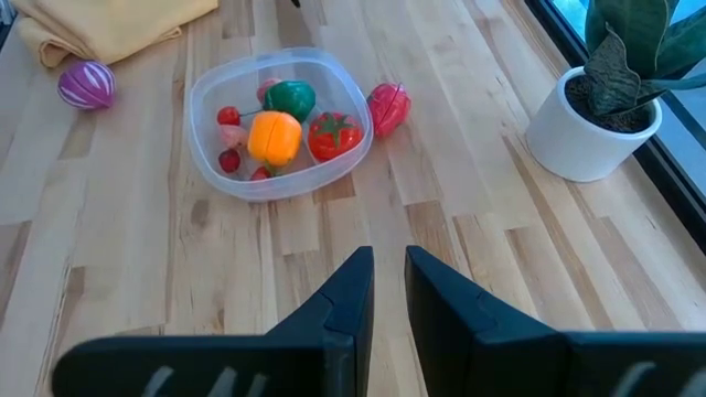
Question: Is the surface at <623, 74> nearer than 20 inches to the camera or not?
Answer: yes

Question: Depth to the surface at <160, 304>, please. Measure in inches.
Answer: approx. 12.2 inches

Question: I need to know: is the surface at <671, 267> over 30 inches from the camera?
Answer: no

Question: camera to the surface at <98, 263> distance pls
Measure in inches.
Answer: approx. 12.9 inches

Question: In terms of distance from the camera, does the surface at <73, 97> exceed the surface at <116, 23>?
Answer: no

